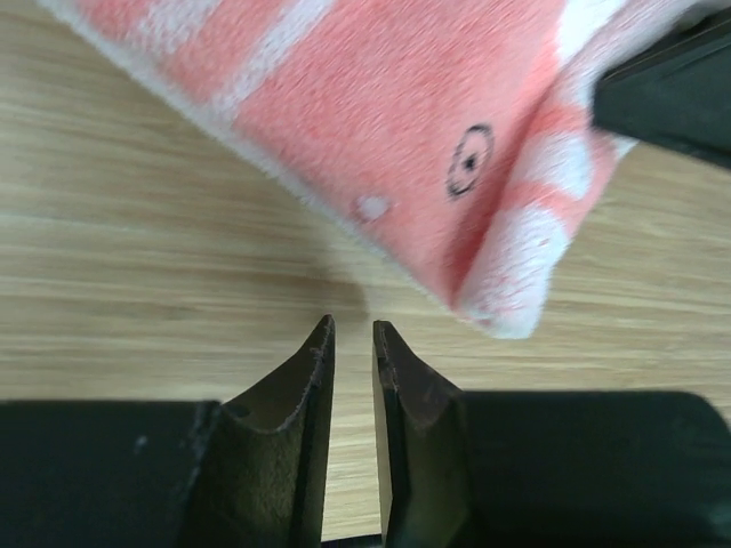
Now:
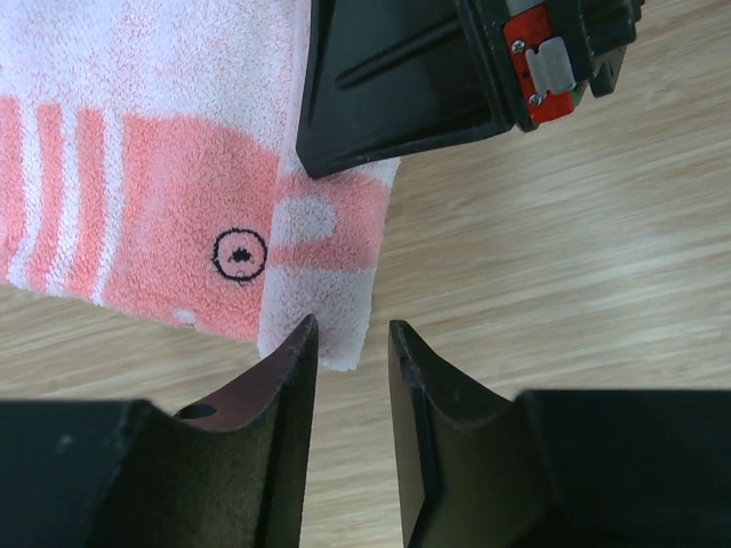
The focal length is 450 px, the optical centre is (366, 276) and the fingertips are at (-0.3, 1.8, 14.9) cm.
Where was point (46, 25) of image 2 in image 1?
out of view
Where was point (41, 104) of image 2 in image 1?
out of view
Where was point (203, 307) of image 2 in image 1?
[412, 209]
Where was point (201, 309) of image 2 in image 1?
[407, 211]
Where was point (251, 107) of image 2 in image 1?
[590, 2]
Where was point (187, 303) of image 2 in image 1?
[395, 194]
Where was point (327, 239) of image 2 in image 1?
[578, 200]
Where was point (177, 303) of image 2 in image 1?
[381, 188]
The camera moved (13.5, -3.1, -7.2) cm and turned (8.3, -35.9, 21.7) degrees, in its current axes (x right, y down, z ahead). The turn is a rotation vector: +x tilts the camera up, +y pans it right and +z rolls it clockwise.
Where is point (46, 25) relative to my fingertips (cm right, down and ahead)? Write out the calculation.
In image 1: out of view, so can't triangulate
Estimated depth ≈ 16.1 cm
Right of the camera ≈ -11.6 cm
Down from the camera ≈ -9.1 cm
Offset = (right, down, depth) − fingertips = (-11.6, -9.1, 16.1) − (-0.3, 1.8, 14.9) = (-11.3, -10.9, 1.2) cm
Between the fingers? no
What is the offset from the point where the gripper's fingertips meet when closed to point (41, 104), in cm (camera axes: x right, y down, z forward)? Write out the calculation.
In image 1: out of view, so can't triangulate
Estimated depth ≈ 16.7 cm
Right of the camera ≈ -12.2 cm
Down from the camera ≈ -6.5 cm
Offset = (right, down, depth) − fingertips = (-12.2, -6.5, 16.7) − (-0.3, 1.8, 14.9) = (-11.9, -8.3, 1.8) cm
Between the fingers? no
